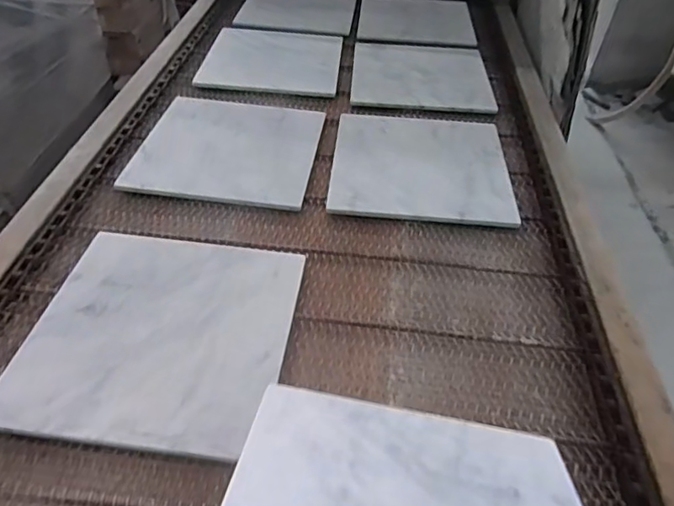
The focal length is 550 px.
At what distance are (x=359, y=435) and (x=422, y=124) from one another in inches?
26.65

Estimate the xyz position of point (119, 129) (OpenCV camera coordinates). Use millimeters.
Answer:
(-398, -228, 1007)

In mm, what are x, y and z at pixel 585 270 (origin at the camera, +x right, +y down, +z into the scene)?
(356, 25, 795)

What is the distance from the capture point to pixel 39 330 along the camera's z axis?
2.194 ft

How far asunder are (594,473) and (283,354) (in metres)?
0.35

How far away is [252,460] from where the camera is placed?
482mm

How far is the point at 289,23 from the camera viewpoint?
1.39m

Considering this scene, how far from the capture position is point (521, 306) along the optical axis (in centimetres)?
74.3

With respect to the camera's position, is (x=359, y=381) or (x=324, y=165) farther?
(x=324, y=165)

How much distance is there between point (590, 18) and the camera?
944mm

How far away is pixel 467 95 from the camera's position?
1.15m

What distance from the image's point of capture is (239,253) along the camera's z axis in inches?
30.47

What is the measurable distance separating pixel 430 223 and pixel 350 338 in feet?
0.83

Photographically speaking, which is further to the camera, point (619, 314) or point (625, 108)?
point (625, 108)

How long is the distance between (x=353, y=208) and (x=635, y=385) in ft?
1.47

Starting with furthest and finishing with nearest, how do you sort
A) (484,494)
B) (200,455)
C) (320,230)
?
(320,230), (200,455), (484,494)

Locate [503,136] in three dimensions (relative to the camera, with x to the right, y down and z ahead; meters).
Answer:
(0.315, -0.220, 1.034)

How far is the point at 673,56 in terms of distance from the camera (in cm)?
200.3

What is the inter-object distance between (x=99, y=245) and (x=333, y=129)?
19.05 inches

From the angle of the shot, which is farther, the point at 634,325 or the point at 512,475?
the point at 634,325

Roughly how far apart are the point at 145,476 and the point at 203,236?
35.7cm

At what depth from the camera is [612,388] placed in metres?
0.66

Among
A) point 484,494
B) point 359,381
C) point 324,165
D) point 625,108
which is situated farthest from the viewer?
point 625,108
